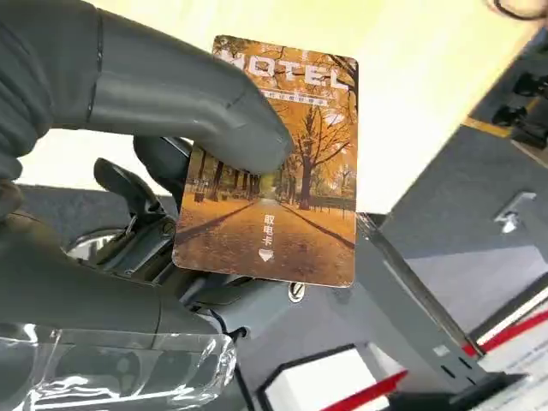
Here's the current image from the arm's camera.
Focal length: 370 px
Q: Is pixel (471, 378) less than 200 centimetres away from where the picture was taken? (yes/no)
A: yes
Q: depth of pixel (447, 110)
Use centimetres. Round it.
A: 48 centimetres.
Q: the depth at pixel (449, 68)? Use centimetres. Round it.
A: 43 centimetres or so.
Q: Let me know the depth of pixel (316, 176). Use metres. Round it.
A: 0.12 metres.
